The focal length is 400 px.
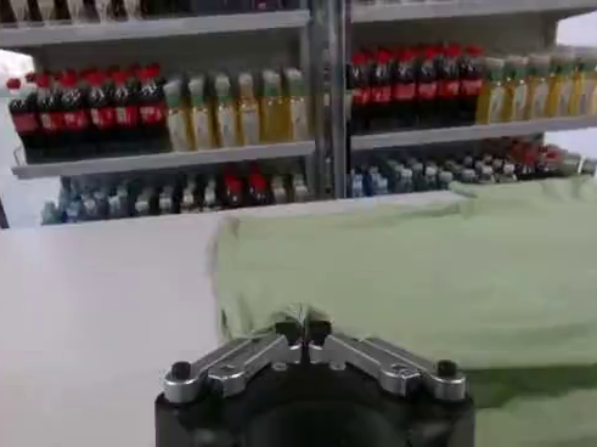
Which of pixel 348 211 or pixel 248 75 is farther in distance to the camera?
pixel 248 75

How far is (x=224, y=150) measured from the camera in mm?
1177

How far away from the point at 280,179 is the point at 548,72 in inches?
35.59

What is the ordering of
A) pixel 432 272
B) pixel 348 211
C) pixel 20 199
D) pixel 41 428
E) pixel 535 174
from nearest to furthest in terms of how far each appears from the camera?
pixel 41 428 → pixel 432 272 → pixel 348 211 → pixel 535 174 → pixel 20 199

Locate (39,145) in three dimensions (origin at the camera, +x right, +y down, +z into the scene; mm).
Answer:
(-754, -229, 1124)

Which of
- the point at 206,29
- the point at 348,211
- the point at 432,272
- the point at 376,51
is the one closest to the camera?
the point at 432,272

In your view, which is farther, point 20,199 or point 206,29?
point 20,199

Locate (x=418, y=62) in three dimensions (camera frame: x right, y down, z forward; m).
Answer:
(0.362, -0.487, 1.235)

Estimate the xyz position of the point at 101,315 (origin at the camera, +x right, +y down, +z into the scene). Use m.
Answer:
(-0.165, 0.077, 0.324)

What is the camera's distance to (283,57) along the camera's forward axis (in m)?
1.392

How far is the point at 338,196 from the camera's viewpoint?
121.0 cm

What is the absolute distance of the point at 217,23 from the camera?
1065 millimetres

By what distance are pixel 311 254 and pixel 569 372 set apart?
23.0 cm

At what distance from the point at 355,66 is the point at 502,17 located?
0.704 m

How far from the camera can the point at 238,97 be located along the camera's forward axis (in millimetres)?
1177

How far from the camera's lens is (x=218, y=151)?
116.9cm

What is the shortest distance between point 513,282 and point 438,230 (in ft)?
0.379

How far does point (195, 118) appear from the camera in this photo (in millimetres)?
1154

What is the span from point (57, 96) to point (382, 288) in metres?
1.117

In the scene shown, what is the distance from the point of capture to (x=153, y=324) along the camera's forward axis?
0.312 m

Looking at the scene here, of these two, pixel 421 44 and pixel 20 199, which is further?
pixel 20 199

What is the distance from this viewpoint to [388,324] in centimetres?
30.7

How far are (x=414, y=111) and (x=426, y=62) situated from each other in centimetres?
14.3
